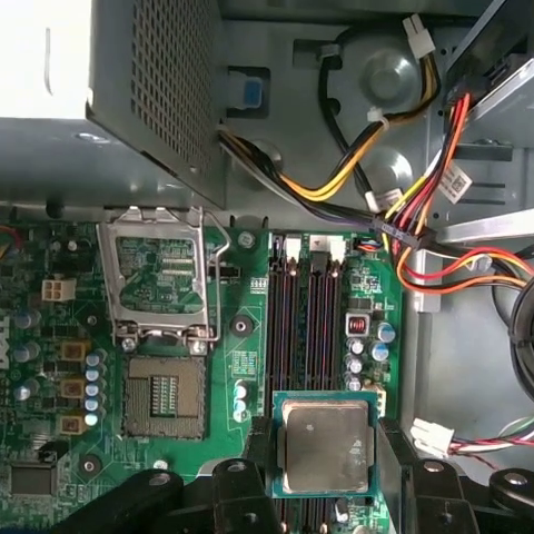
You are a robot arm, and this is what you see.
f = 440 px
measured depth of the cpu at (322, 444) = 15.5 cm
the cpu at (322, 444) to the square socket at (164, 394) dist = 10.0 cm
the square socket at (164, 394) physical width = 4.0 cm
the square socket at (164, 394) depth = 22.0 cm
